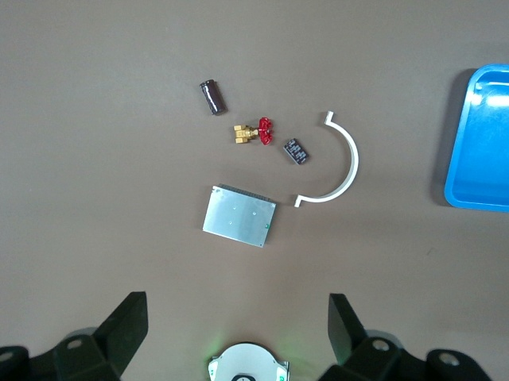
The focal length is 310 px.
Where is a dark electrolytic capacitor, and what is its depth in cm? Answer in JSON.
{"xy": [209, 86], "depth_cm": 58.3}
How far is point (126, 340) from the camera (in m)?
0.128
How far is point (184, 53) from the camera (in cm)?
59.7
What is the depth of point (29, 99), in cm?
63.7
